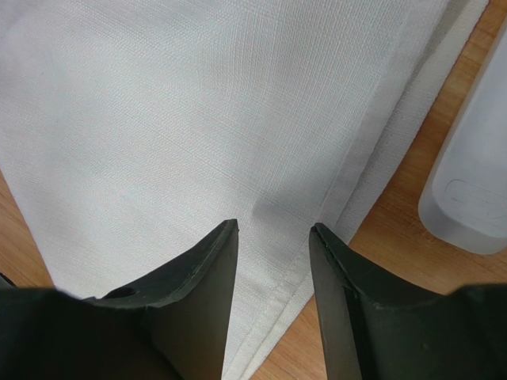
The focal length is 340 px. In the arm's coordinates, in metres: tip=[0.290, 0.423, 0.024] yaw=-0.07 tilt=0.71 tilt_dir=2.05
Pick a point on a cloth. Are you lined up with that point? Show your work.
Cloth: pixel (179, 115)
Spot straight below the gripper: (283, 220)
Error right in the image ≈ -0.052 m
Error up in the image ≈ 0.046 m
Image right, in the arm's axes = (cos(yaw), sin(yaw)) = (cos(-0.07), sin(-0.07)) = (0.998, -0.070)
Image up, in the arm's axes = (-sin(yaw), cos(yaw)) = (0.070, 0.998)
Move = error right × image right + error up × image up = -0.052 × (0.998, -0.070) + 0.046 × (0.070, 0.998) = (-0.049, 0.050) m
New position = tip + move = (0.290, 0.423) + (-0.049, 0.050) = (0.241, 0.473) m
Distance to move = √((-0.049)² + 0.050²) = 0.070 m
Lined up (within 0.02 m)? 0.070 ≥ 0.02, so no
